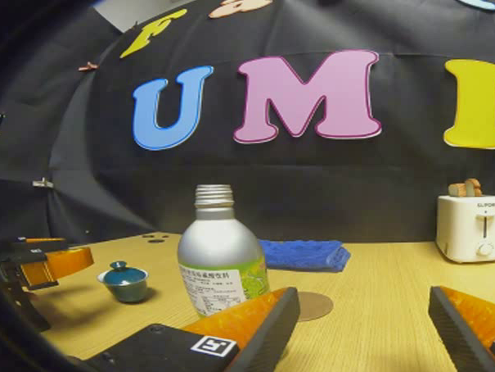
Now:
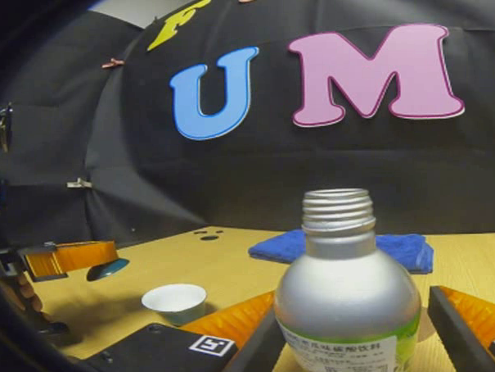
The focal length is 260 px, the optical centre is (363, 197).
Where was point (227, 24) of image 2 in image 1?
[194, 39]
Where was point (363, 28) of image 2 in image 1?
[305, 53]
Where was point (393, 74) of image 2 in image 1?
[322, 97]
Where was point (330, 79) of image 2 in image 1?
[269, 100]
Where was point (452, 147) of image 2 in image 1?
[370, 163]
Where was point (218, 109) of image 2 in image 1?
[171, 122]
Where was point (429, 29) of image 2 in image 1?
[362, 55]
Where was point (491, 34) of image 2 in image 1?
[418, 59]
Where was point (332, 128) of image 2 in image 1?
[266, 145]
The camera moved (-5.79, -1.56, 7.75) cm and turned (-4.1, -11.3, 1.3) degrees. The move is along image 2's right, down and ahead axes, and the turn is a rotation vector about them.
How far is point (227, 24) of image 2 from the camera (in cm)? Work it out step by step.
Match in image 1: (194, 39)
Lens distortion: too large to triangulate
Depth ≈ 49.6 cm
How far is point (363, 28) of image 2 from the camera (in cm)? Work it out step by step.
Match in image 1: (305, 53)
Lens distortion: too large to triangulate
Depth ≈ 48.3 cm
